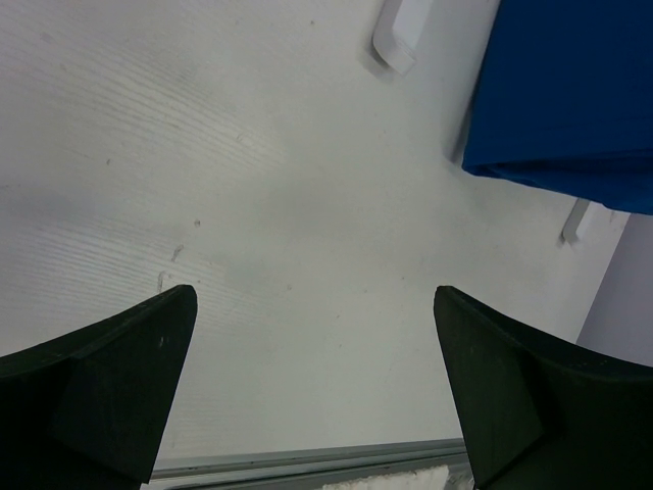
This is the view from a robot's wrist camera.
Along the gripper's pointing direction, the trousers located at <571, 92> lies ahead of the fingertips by 8 inches.
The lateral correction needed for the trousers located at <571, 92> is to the right.
